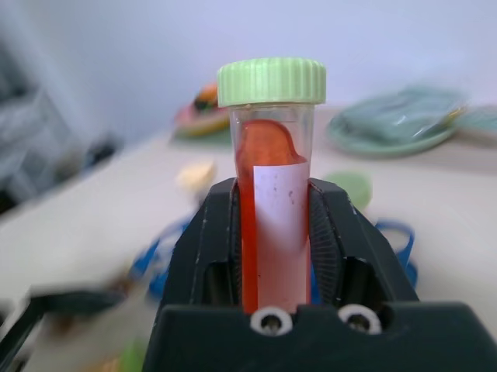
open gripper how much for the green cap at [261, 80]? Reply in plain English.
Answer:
Close to 11 mm.
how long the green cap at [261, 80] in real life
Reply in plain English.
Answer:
About 31 mm.
